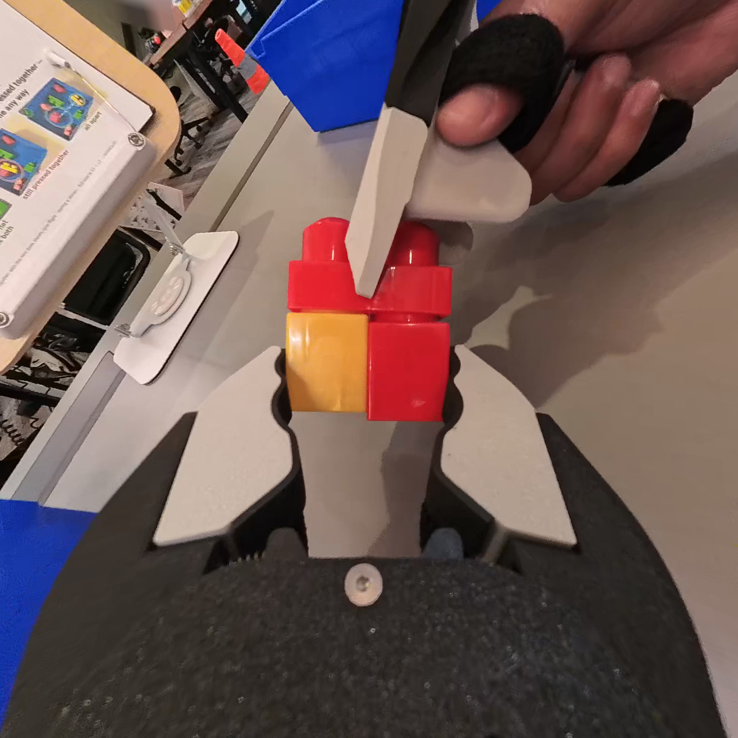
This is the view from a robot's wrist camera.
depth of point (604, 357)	5.7 inches.
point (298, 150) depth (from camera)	16.7 inches.
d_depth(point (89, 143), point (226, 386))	7.0 inches.
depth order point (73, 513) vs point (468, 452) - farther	Point (73, 513).
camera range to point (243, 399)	3.7 inches.
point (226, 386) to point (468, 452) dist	3.0 inches.
